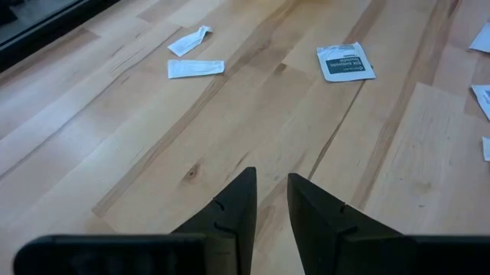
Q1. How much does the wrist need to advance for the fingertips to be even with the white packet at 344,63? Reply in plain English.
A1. Moving straight along its axis, the tool tip reaches the level of the white packet at 344,63 after 0.176 meters.

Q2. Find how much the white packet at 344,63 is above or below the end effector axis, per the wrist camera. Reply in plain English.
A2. Viewed through the wrist-mounted camera, the white packet at 344,63 is displaced vertically from the gripper's boresight by 0.042 meters up.

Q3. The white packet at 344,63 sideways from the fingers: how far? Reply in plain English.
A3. The sideways correction needed to align the end effector with the white packet at 344,63 is 0.092 meters right.

